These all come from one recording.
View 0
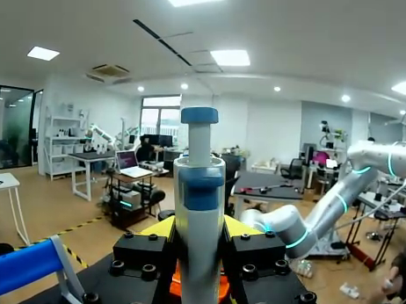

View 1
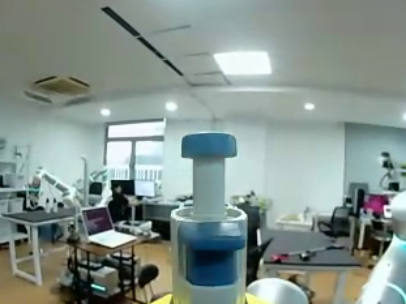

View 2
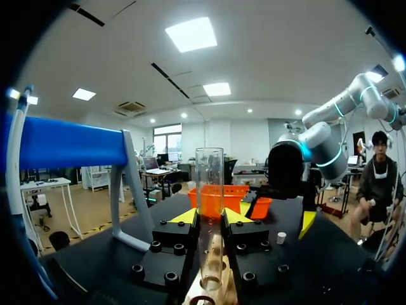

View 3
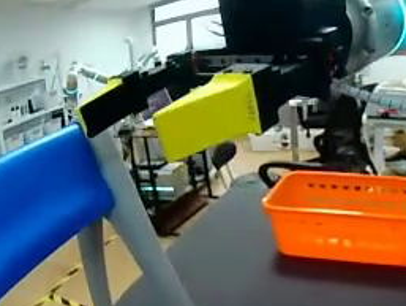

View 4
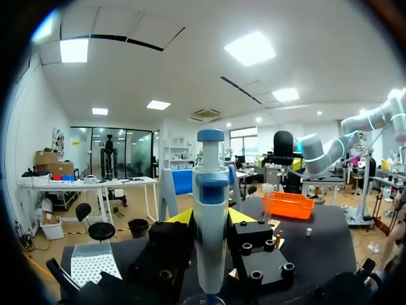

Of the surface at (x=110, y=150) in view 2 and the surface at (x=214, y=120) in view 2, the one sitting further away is the surface at (x=214, y=120) in view 2.
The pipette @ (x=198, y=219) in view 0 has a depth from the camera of 0.09 metres.
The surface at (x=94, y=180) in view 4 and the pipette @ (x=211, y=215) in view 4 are 1.83 metres apart.
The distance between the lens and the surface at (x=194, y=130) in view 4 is 5.63 metres.
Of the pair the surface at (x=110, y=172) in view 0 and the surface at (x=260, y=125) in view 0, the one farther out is the surface at (x=260, y=125) in view 0.
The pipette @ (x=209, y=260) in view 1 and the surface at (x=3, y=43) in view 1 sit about 3.22 metres from each other.
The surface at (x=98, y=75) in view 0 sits 3.79 metres from the camera.
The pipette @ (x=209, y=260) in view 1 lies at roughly 0.08 metres from the camera.
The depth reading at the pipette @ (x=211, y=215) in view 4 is 0.09 metres.
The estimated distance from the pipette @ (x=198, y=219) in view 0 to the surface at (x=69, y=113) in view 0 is 5.10 metres.
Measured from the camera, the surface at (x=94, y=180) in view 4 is 1.21 metres away.
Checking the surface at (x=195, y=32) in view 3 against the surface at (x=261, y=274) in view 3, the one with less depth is the surface at (x=261, y=274) in view 3.
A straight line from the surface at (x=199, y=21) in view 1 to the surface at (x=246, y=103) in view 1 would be 2.42 metres long.
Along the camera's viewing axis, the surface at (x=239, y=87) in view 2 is 2.91 metres out.
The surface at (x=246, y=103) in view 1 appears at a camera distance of 4.55 metres.
